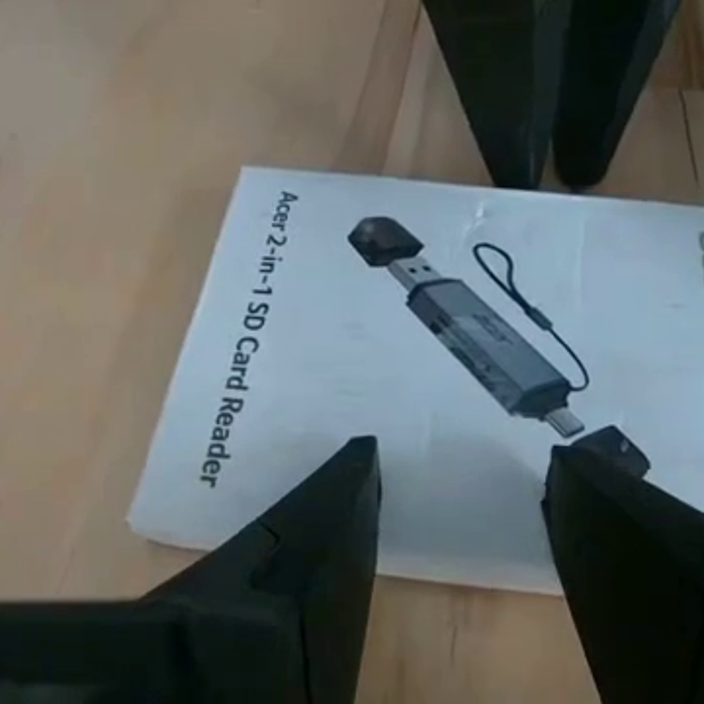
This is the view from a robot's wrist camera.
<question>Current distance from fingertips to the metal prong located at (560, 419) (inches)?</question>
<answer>From the end effector fingertips to the metal prong located at (560, 419) it is 0.7 inches.</answer>
